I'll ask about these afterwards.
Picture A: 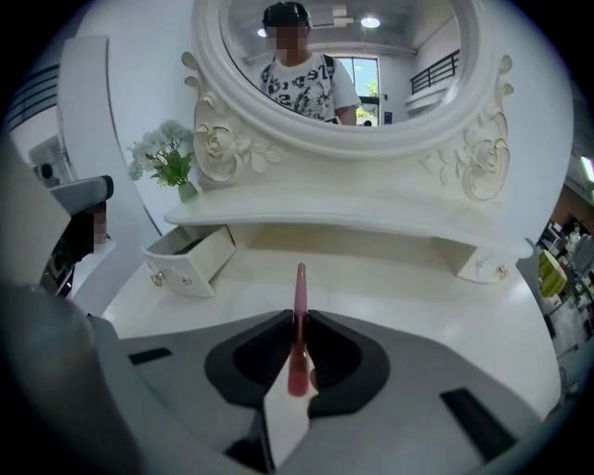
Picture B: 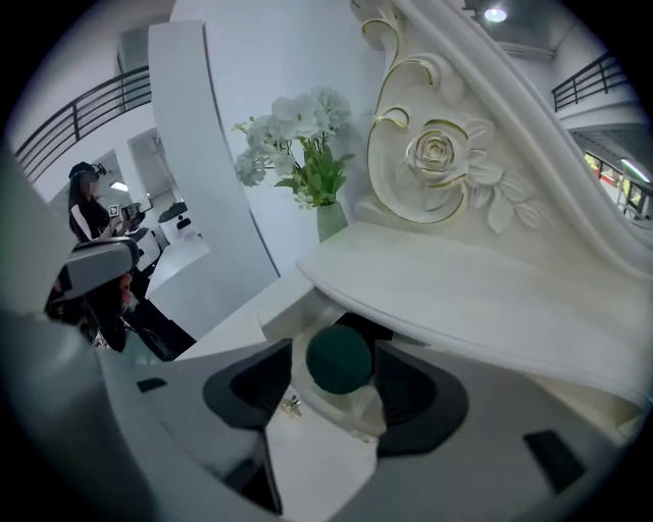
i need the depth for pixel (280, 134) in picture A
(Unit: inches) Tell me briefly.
That's 7.6 inches.
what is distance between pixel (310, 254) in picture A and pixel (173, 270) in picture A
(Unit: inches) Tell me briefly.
It's about 8.4 inches.
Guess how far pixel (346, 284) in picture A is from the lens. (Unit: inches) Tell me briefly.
Approximately 7.5 inches.
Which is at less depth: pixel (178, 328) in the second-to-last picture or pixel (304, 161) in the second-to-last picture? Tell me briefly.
Pixel (178, 328) in the second-to-last picture is closest.
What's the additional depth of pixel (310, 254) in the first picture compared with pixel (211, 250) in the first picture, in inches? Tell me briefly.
It's 1.6 inches farther away.
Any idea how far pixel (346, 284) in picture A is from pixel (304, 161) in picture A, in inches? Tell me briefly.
About 8.3 inches apart.
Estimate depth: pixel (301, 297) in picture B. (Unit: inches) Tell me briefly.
Around 6.9 inches.
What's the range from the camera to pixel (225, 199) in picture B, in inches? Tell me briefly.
I'd say 22.4 inches.
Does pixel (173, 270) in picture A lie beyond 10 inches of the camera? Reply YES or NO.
NO
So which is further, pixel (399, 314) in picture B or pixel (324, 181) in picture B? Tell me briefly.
Pixel (324, 181) in picture B, it's more distant.
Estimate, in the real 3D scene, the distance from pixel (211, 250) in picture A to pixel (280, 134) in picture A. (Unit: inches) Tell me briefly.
Around 8.5 inches.
